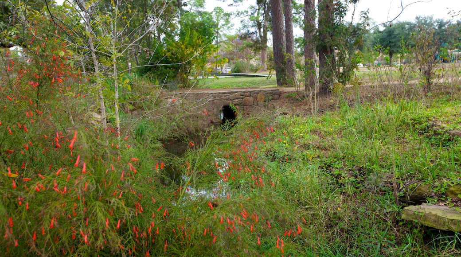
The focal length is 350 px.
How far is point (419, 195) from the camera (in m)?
3.311
